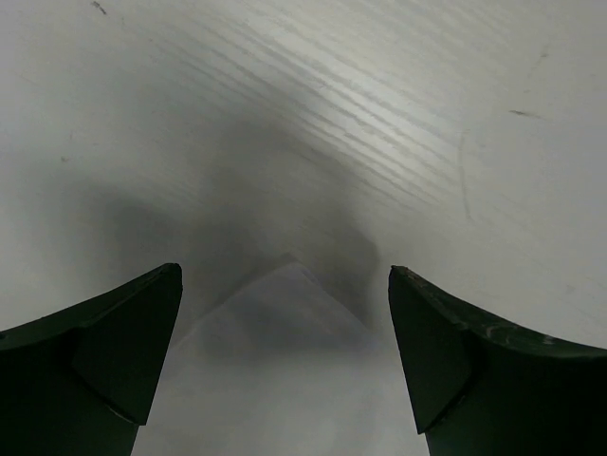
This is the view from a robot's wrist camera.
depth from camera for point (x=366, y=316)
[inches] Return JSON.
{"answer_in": 6.8}
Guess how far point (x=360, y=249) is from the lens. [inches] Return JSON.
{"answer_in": 6.4}
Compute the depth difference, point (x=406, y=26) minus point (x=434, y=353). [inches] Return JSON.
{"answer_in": 1.4}
